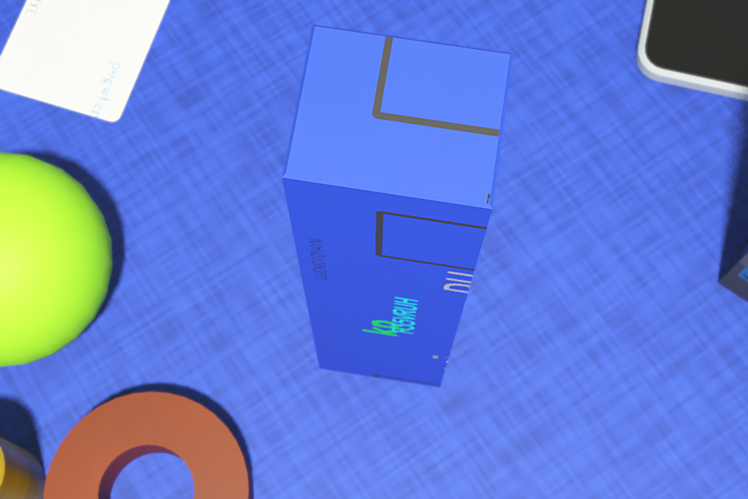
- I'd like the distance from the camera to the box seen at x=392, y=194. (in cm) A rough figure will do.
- Its depth is about 23 centimetres.
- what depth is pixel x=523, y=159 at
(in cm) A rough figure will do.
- Maybe 44 centimetres.
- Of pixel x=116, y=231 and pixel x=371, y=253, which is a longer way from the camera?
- My answer is pixel x=116, y=231.
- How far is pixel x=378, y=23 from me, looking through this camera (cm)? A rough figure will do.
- The depth is 46 centimetres.
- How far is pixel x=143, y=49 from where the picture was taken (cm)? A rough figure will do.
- Maybe 45 centimetres.
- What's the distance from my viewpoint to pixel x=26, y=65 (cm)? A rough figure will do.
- It's roughly 45 centimetres from the lens.
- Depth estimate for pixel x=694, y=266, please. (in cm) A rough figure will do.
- About 42 centimetres.
